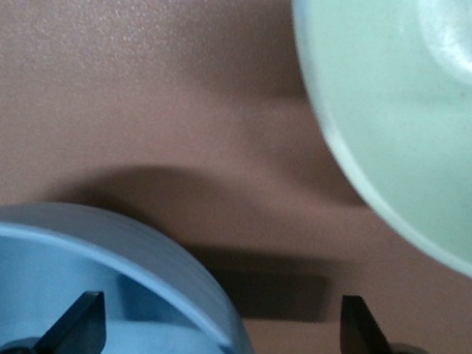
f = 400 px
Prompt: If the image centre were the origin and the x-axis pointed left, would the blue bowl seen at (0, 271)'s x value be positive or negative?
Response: positive

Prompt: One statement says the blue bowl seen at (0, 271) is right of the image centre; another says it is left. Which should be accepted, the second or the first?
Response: the second

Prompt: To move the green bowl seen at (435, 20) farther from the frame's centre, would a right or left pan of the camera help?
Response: left

